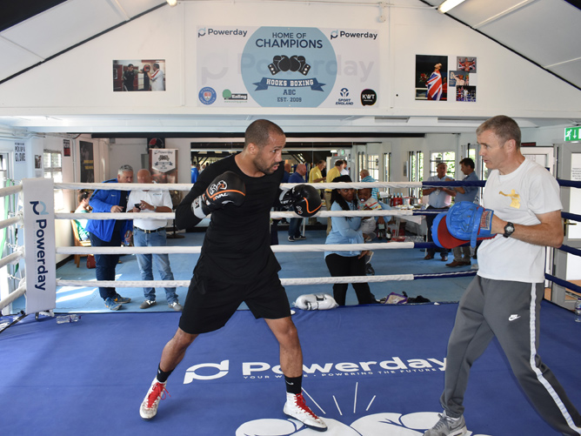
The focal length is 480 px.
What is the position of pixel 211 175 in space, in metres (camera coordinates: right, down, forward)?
(-0.31, -0.17, 1.89)

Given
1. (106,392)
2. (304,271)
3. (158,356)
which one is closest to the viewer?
(106,392)

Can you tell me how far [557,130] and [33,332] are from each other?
5.90 m

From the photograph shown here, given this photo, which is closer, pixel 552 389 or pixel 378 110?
pixel 552 389

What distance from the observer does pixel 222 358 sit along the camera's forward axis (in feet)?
8.13

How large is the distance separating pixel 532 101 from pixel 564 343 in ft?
7.59

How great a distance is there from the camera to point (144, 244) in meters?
4.49

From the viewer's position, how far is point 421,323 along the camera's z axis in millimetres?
2988

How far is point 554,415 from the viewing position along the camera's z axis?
1.63 metres

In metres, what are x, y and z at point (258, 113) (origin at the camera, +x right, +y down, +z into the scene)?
(-0.26, -0.84, 3.89)

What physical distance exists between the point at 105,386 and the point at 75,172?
21.8 feet

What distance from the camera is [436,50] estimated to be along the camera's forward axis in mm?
4003

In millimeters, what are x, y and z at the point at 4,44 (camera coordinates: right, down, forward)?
(-1919, -1163, 3264)

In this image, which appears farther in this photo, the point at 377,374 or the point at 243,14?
the point at 243,14

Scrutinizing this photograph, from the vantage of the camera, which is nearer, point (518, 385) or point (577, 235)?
point (518, 385)

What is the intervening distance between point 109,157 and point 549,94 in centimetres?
817

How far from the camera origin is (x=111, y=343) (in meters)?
2.69

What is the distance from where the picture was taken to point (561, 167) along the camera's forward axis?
4.96 metres

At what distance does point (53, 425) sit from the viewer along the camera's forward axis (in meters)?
1.87

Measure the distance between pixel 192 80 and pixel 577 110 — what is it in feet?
10.8

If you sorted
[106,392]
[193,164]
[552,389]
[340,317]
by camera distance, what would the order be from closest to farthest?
[552,389], [106,392], [340,317], [193,164]

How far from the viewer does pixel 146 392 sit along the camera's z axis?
7.04ft

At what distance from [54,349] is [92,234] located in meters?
2.19
